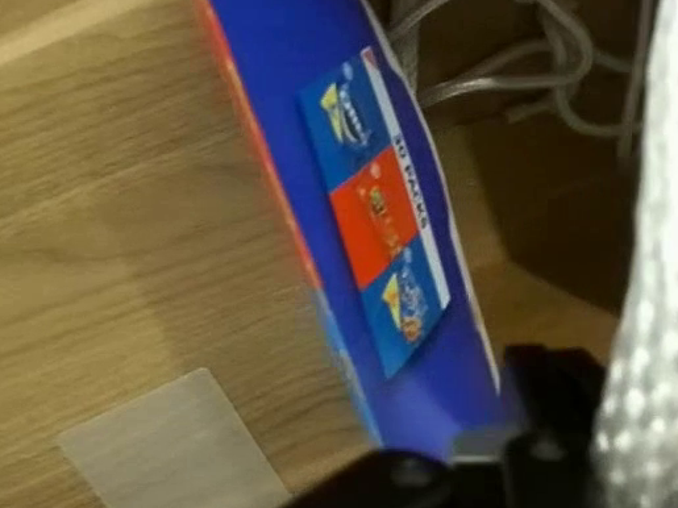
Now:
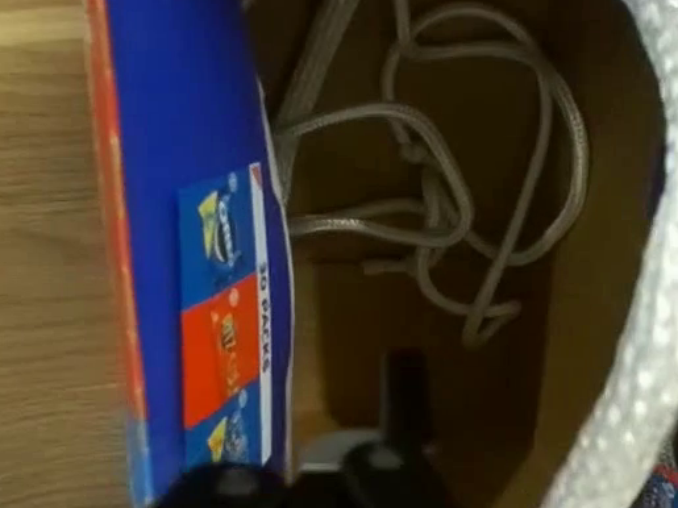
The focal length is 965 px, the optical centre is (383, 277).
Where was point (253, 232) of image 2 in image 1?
[380, 110]
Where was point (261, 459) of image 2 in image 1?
[440, 304]
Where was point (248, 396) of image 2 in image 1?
[412, 252]
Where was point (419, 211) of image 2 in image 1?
[545, 48]
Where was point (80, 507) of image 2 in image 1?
[316, 391]
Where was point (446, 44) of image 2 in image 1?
out of view
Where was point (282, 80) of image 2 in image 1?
out of view
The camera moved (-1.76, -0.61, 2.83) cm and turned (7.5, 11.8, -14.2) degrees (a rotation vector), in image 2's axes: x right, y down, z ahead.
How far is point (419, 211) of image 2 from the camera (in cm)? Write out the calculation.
In image 1: (545, 48)
Lens distortion: small
With the camera's turn undone = (545, 48) rotated by (-7.5, -11.8, 14.2) degrees = (379, 201)
Parallax in x = 379 - 419 = -40 px
Pixels from centre = 379 - 383 = -4 px
Depth = (focal length * move right - pixels from centre * move ahead) / parallax = (965 * (-1.76) - (-4) * 2.83) / (-40) = (-1698.4 - (-11.32)) / (-40) = -1687.08 / (-40) = 42.2 cm
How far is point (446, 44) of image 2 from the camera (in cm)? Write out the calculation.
In image 1: out of view, so can't triangulate
Estimated depth ~ 41.2 cm
